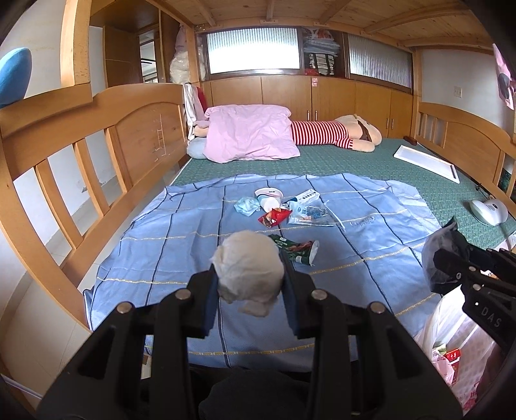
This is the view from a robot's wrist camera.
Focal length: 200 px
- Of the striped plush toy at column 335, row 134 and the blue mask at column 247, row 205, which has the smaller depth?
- The blue mask
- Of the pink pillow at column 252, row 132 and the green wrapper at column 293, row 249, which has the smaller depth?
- The green wrapper
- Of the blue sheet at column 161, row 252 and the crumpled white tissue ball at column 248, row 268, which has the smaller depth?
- The crumpled white tissue ball
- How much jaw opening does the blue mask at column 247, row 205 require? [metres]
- 0.072 metres
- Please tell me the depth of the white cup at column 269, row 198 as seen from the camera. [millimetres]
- 586 millimetres
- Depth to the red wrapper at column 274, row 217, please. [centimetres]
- 53.9 centimetres
